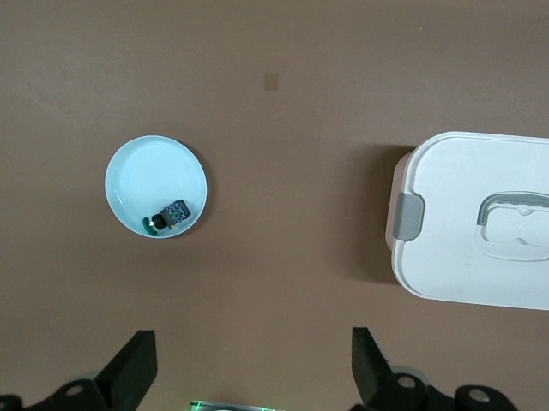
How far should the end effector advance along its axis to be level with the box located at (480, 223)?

approx. 28.7 centimetres

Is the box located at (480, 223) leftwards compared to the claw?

no

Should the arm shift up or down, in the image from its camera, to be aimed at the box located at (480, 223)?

up

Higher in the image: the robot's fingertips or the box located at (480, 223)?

the box located at (480, 223)

